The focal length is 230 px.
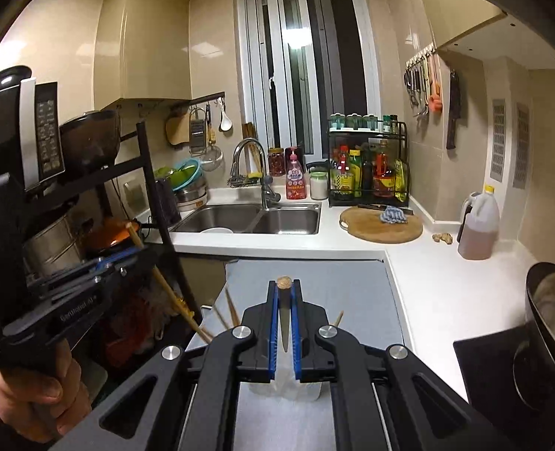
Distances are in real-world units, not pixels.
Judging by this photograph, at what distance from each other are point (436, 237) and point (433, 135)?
1.275ft

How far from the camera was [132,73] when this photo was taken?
688 millimetres

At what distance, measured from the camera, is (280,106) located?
1.211 meters

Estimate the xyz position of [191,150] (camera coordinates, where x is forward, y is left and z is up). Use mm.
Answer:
(1299, 535, 467)

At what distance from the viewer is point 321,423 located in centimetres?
28.5

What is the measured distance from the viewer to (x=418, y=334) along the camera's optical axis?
0.375m

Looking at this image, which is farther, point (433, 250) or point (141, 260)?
point (433, 250)

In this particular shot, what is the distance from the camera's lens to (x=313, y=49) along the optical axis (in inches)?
39.62

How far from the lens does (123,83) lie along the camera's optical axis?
2.145 ft

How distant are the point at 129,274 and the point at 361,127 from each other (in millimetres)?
1072

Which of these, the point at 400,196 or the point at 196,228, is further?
the point at 196,228

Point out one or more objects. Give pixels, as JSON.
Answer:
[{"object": "chopstick", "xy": [283, 324]}]

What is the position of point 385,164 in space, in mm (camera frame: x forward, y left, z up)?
(978, -512, 297)

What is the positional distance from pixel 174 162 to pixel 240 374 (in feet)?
5.095

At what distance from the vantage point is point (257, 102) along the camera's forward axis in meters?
1.233

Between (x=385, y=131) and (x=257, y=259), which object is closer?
(x=257, y=259)

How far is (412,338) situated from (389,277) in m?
0.244

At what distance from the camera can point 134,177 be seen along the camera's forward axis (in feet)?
3.388
